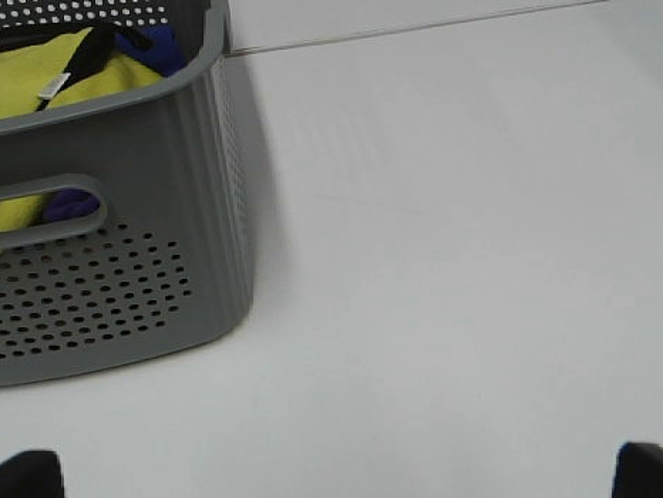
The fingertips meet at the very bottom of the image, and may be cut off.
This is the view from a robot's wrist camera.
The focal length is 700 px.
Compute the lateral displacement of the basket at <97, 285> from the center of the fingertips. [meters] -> Left 0.126 meters
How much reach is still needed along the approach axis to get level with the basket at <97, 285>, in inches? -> 10.4 inches
